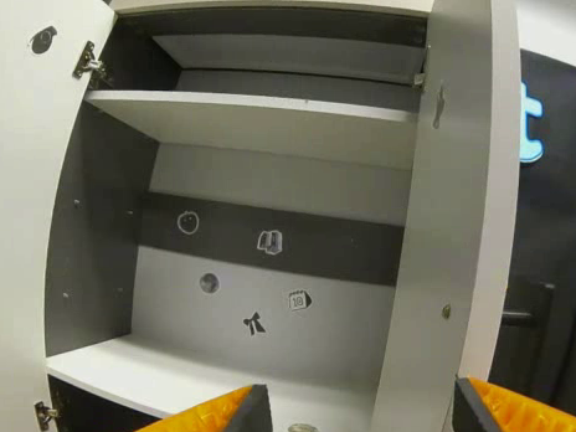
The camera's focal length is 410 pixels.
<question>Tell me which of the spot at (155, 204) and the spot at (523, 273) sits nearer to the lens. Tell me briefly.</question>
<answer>The spot at (155, 204), by the look of it.</answer>
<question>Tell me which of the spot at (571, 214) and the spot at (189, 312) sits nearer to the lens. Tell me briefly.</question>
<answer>The spot at (189, 312), by the look of it.</answer>
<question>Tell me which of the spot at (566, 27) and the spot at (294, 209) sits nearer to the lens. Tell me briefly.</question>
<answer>The spot at (294, 209), by the look of it.</answer>
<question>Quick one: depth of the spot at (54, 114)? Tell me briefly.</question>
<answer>Roughly 45.4 cm.</answer>
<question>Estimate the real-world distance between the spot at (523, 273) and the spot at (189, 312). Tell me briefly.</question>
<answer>Around 86.6 cm, point to point.</answer>
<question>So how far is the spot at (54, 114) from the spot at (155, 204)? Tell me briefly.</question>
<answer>Just about 36.4 cm.</answer>
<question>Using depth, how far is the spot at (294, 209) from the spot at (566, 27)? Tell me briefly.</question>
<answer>Looks like 183.4 cm.</answer>
